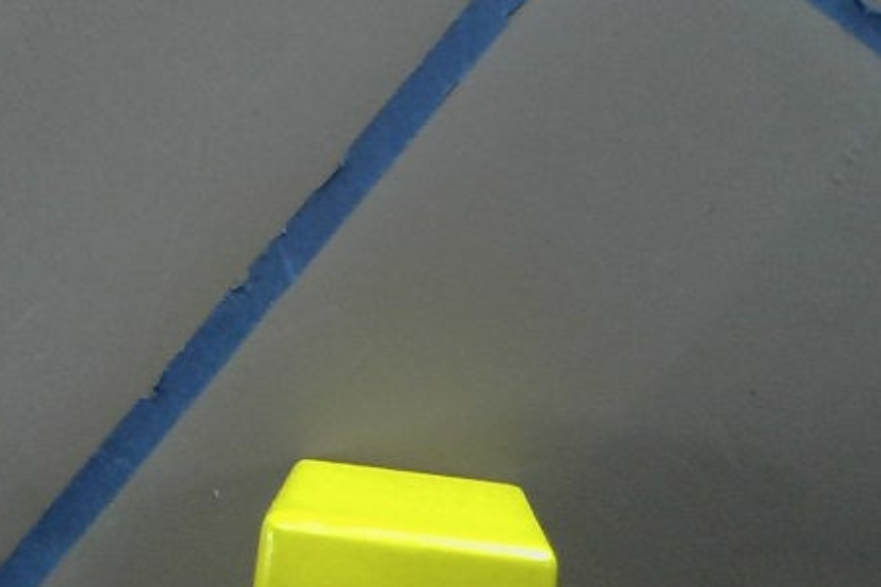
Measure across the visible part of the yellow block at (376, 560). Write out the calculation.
Physical span: about 5.0 cm
Opposite edges: (258, 560), (556, 560)
Span in the image = 556 - 258 = 298 px
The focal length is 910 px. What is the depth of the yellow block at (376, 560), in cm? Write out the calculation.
Distance = focal length * physical span / span in the image = 910 * 5.0 / 298 = 15.3 cm
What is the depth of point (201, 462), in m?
0.201
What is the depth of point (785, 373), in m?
0.197
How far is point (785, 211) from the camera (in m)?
0.200
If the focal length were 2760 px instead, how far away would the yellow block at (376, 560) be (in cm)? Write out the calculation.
Distance = focal length * physical span / span in the image = 2760 * 5.0 / 298 = 46.3 cm
